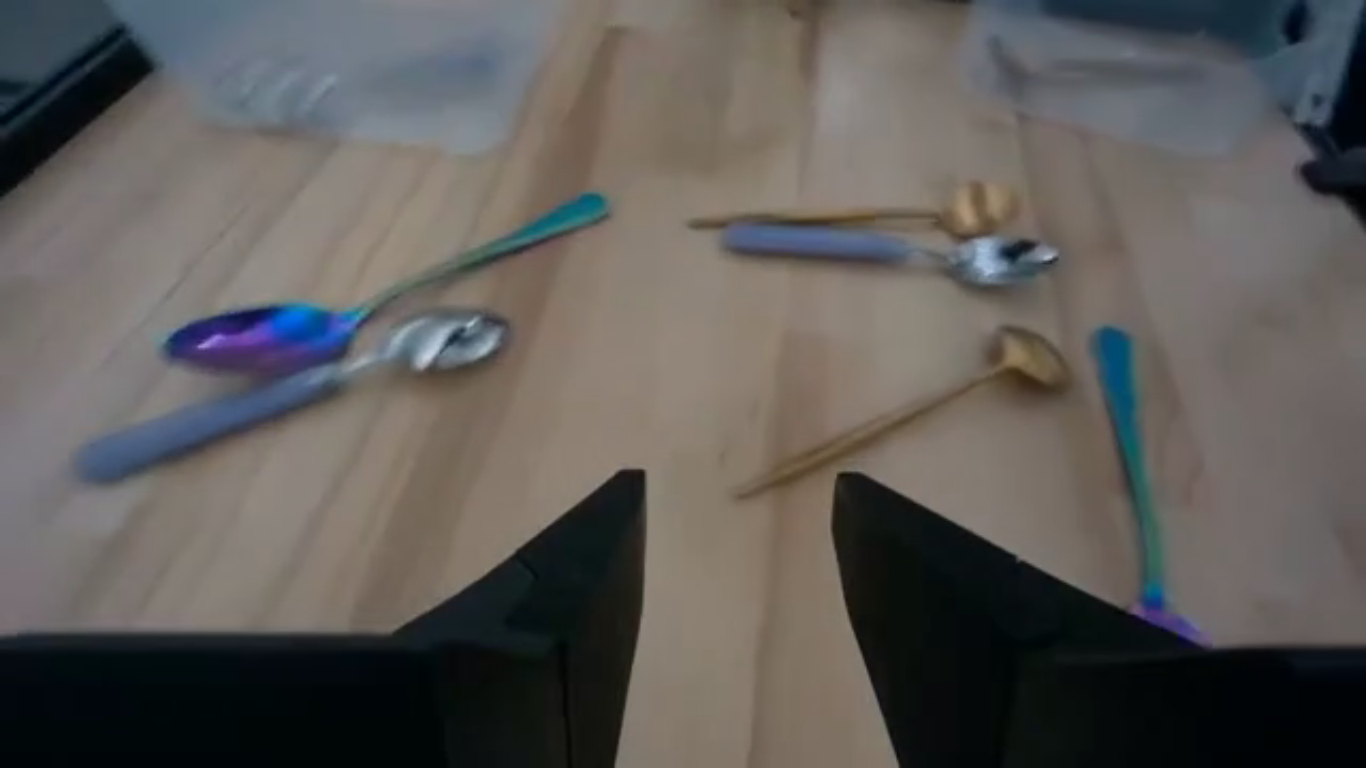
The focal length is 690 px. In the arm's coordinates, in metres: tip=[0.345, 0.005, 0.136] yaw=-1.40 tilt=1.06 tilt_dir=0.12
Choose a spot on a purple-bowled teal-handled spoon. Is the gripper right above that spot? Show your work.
Purple-bowled teal-handled spoon: pixel (278, 340)
Where the gripper would land: (686, 742)
Error right in the image ≈ -0.165 m
Error up in the image ≈ 0.137 m
Image right, in the arm's axes = (cos(yaw), sin(yaw)) = (cos(-1.40), sin(-1.40)) = (0.170, -0.985)
Image up, in the arm's axes = (-sin(yaw), cos(yaw)) = (0.985, 0.170)
Move = error right × image right + error up × image up = -0.165 × (0.170, -0.985) + 0.137 × (0.985, 0.170) = (0.107, 0.186) m
Target = tip + move = (0.345, 0.005) + (0.107, 0.186) = (0.452, 0.191) m
Distance to move = √(0.107² + 0.186²) = 0.215 m
Lined up (within 0.02 m)? 0.215 ≥ 0.02, so no
